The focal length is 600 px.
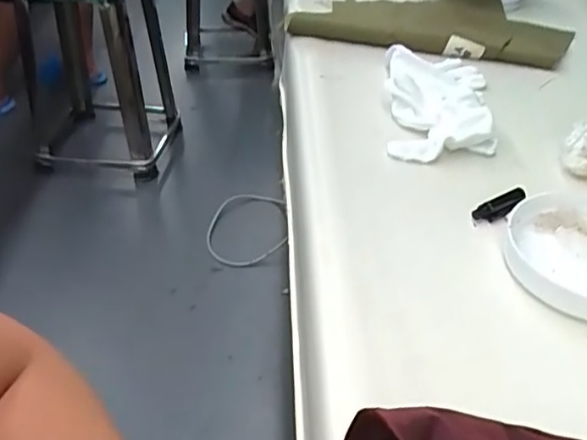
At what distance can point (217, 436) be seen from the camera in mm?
1158

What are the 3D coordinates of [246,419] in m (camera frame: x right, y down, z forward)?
(-0.090, 0.380, 1.152)

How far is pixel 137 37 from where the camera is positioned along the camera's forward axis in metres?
2.163

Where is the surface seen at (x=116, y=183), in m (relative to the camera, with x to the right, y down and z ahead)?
(-0.519, -0.108, 1.799)

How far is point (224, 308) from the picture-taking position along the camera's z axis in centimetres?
142.0

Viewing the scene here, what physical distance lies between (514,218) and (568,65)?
33.2cm

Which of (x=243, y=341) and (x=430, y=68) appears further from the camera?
(x=243, y=341)

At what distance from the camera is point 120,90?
2018mm

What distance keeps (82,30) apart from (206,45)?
775mm

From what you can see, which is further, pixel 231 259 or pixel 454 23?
pixel 231 259

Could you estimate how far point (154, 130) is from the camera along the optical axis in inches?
81.30

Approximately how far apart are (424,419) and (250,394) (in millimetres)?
1020

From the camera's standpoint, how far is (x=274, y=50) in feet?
6.035

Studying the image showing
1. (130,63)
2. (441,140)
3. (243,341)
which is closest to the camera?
(441,140)

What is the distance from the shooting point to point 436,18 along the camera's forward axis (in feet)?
2.579

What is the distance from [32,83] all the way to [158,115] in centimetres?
42.1

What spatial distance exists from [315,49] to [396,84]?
0.178 meters

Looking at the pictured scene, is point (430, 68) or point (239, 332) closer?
point (430, 68)

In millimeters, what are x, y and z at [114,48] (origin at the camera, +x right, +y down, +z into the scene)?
(-532, -512, 1827)

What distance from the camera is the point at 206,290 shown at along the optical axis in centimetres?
145.3

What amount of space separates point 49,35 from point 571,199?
7.158ft

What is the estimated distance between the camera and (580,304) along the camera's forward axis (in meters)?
0.348

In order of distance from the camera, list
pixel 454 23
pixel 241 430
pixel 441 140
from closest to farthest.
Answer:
pixel 441 140
pixel 454 23
pixel 241 430
